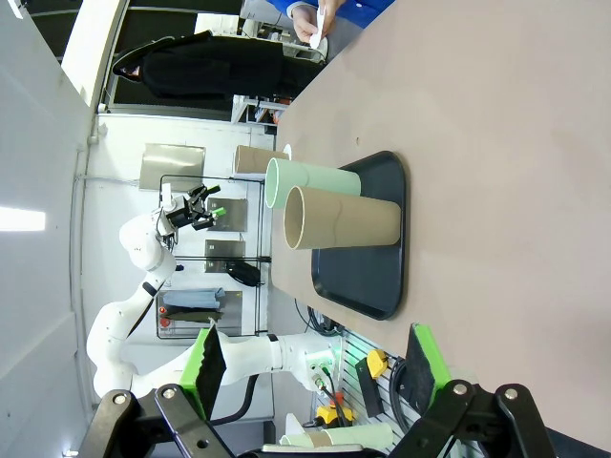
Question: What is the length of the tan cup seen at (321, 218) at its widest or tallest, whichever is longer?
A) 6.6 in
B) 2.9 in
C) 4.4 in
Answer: A

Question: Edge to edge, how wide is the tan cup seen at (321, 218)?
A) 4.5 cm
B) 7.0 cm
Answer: B

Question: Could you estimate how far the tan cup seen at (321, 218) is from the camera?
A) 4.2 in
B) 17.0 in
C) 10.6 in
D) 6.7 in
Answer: B

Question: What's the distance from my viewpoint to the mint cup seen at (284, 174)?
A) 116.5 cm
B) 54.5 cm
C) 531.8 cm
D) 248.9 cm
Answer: B

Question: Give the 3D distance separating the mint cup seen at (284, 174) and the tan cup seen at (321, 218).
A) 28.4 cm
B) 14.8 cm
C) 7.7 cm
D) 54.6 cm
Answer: B

